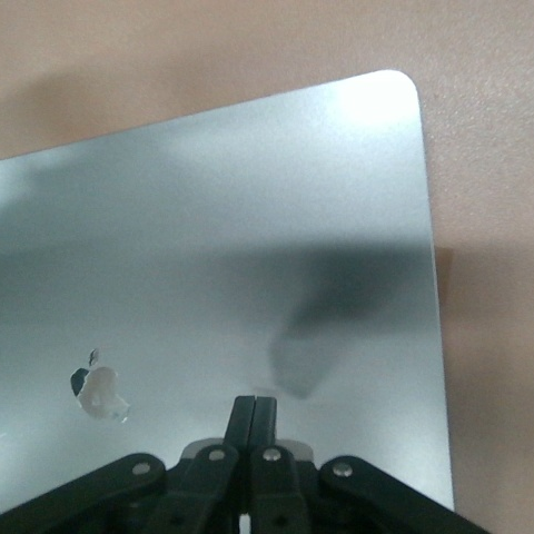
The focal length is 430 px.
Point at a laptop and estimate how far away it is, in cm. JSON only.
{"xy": [129, 280], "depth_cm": 20.0}
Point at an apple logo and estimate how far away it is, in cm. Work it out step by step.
Pixel: (91, 384)
Edge pixels: (82, 369), (123, 421)
Size in pixels = sqrt((123 - 82)**2 + (421 - 369)**2) = 66 px
Actual size ~ 3.4 cm
Depth = focal length * actual size / size in pixels = 430 * 3.4 / 66 = 22.2 cm
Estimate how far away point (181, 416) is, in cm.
20.3
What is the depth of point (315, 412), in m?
0.183
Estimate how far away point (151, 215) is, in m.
0.191
